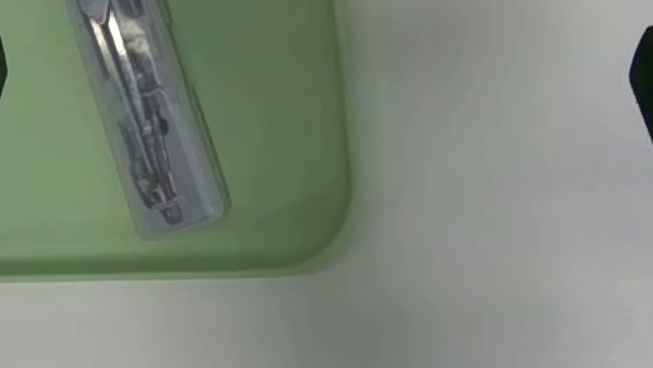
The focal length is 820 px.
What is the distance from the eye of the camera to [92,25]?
1.001ft

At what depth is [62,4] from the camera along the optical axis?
0.322 m

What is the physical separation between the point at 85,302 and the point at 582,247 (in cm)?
19.2

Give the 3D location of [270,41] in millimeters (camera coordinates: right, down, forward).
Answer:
(-21, -53, 300)

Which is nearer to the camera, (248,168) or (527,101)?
(527,101)

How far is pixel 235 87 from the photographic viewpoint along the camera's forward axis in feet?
1.001

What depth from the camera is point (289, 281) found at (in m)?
0.309

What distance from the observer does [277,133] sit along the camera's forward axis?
30.3 centimetres

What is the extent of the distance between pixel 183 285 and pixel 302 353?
53 millimetres

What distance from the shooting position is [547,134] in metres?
0.279

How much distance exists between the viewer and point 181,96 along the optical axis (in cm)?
30.0

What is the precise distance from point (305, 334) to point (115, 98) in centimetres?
11.3

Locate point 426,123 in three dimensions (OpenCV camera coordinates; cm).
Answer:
(3.4, -2.2, 29.0)

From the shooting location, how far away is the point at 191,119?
301 mm

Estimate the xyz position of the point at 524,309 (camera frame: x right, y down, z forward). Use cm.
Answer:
(6.5, 4.1, 28.8)

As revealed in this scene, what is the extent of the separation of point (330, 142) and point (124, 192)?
0.081m

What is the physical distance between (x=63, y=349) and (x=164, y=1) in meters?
0.150

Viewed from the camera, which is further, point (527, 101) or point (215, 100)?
point (215, 100)

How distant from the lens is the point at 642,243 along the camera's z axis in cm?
27.5

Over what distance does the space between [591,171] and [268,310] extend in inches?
4.90
